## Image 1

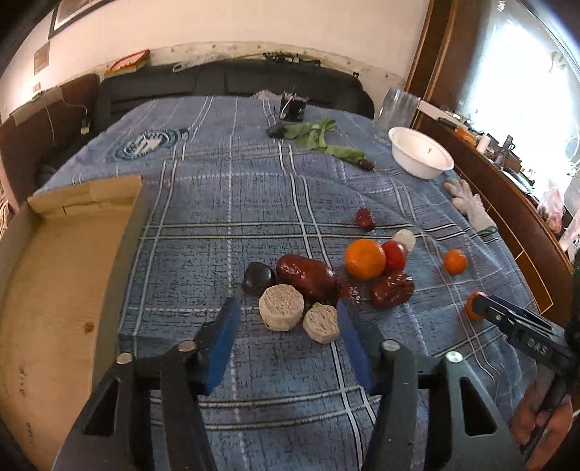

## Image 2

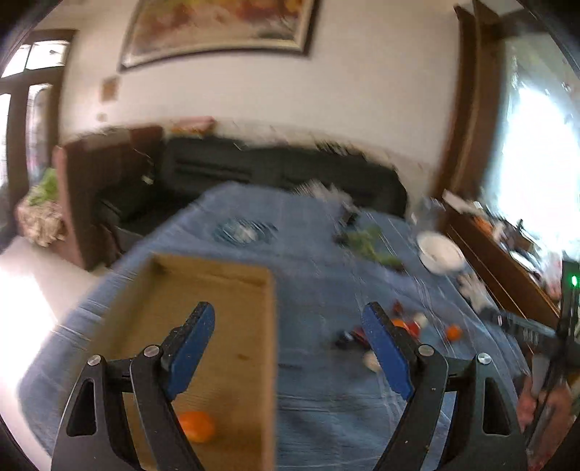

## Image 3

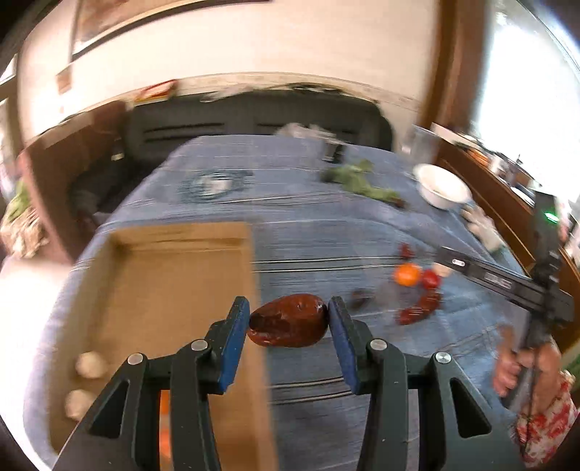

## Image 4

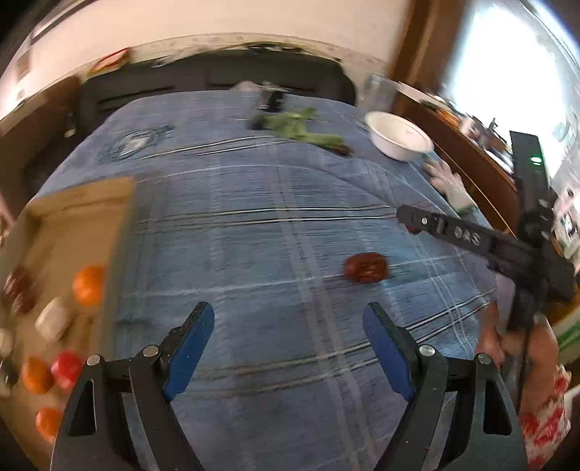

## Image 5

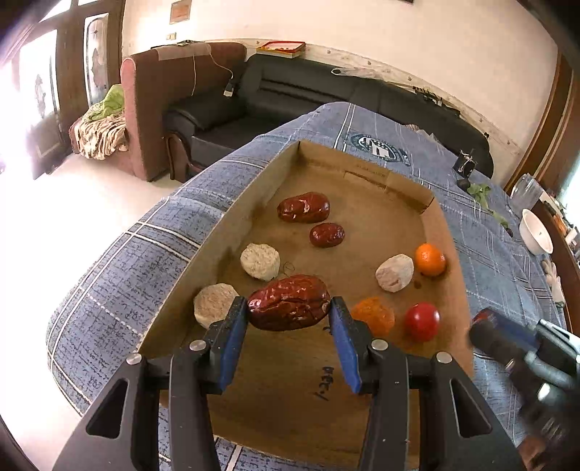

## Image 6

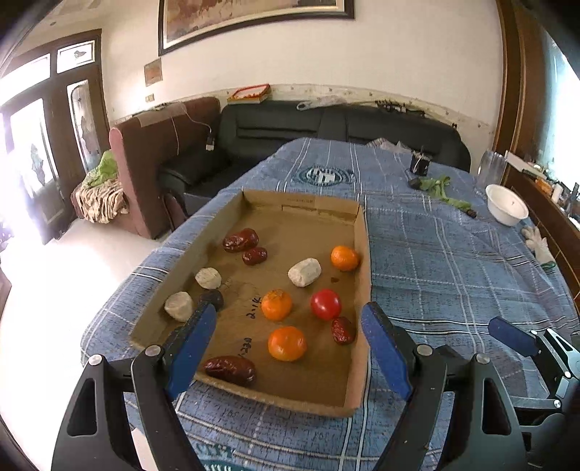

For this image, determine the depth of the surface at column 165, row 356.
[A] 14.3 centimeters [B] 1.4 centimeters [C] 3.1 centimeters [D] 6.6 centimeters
D
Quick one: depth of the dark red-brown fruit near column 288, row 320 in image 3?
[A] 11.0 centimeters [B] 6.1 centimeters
A
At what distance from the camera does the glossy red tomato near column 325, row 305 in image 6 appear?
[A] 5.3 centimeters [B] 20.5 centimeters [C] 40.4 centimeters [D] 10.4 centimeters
B
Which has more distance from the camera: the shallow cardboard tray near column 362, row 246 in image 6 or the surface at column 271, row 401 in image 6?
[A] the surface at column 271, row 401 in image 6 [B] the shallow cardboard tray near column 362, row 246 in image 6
B
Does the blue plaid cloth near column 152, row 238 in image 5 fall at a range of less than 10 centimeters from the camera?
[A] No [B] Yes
A
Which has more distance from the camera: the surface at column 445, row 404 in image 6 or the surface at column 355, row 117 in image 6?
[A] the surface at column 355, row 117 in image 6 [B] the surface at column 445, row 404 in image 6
A
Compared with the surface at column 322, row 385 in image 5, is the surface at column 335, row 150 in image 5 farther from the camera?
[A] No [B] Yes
B
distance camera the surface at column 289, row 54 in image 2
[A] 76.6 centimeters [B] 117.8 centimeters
B
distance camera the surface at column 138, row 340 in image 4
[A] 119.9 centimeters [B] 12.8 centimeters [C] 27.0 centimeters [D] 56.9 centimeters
B
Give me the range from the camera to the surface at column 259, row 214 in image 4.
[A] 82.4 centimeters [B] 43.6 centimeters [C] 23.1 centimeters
C
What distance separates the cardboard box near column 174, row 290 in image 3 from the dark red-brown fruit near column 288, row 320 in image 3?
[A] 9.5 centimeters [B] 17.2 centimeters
B
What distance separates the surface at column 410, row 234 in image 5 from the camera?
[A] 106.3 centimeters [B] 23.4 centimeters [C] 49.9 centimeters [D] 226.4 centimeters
B
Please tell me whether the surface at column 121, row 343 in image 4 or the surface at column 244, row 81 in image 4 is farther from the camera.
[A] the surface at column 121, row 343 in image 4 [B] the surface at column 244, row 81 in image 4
B
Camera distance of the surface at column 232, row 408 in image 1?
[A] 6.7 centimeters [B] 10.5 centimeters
B
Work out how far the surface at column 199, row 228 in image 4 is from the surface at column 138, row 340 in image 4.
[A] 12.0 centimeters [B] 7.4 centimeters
A
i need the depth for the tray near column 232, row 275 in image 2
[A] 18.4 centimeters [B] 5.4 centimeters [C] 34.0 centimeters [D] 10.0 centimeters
C
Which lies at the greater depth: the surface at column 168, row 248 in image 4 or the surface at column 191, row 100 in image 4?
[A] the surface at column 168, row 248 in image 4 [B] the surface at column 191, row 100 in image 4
B
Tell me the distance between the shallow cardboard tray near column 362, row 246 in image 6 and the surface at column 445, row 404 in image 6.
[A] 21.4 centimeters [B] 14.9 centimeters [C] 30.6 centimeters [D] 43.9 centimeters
A
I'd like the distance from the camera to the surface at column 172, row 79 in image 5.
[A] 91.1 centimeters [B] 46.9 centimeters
A
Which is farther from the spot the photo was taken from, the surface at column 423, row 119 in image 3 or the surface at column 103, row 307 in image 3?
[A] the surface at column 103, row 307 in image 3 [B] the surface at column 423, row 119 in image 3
B
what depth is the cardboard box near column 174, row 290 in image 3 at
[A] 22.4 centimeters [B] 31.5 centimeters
A
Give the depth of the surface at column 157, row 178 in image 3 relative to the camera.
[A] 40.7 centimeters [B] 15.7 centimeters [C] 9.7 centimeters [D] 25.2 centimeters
A
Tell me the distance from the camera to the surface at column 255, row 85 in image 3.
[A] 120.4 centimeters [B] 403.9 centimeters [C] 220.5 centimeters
A
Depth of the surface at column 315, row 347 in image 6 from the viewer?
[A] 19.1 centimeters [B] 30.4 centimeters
A
